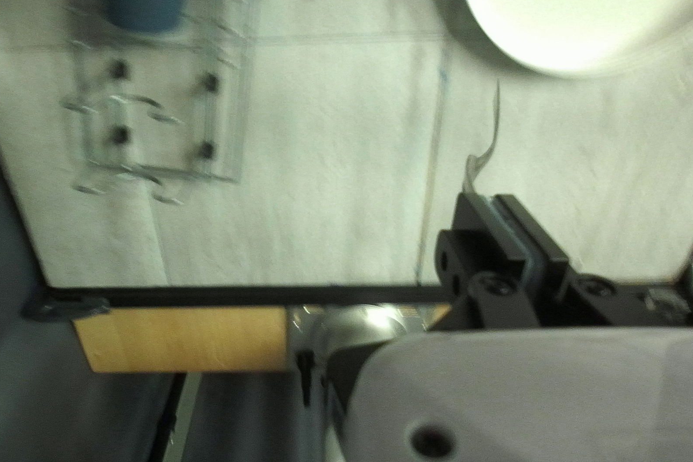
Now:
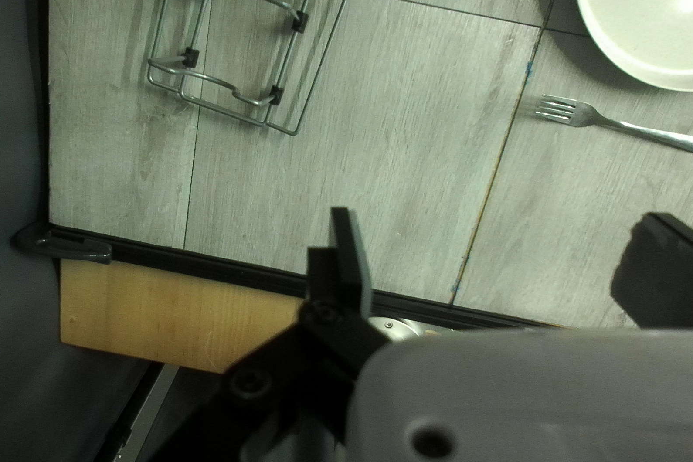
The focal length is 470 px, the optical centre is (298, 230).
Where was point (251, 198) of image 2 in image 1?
[216, 235]
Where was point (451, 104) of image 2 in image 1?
[375, 120]
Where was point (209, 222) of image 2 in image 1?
[185, 260]
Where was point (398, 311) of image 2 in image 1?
[374, 297]
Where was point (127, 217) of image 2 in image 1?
[113, 270]
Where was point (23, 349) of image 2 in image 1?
[62, 394]
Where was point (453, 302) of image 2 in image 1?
[419, 282]
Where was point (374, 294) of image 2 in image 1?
[346, 289]
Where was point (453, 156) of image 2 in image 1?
[388, 165]
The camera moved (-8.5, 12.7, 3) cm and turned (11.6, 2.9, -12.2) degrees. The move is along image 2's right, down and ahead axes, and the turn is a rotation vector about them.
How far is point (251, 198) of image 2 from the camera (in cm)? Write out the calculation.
Same point in image 1: (216, 235)
Lens distortion: small
Corrected for the turn = (216, 235) rotated by (-11.6, -2.9, 12.2) degrees = (180, 311)
Shift in y = 311 - 198 = 113 px
Pixels from centre = 311 - 230 = 81 px
Depth = (focal length * move down - pixels from centre * move ahead) / shift = (470 * 12.7 - 81 * 3) / 113 = (5969 - 243) / 113 = 5726 / 113 = 50.7 cm
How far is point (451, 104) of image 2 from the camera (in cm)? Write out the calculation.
Same point in image 1: (375, 120)
Lens distortion: small
Corrected for the turn = (375, 120) rotated by (-11.6, -2.9, 12.2) degrees = (360, 232)
Shift in y = 232 - 104 = 128 px
Pixels from centre = 232 - 230 = 2 px
Depth = (focal length * move down - pixels from centre * move ahead) / shift = (470 * 12.7 - 2 * 3) / 128 = (5969 - 6) / 128 = 5963 / 128 = 46.6 cm
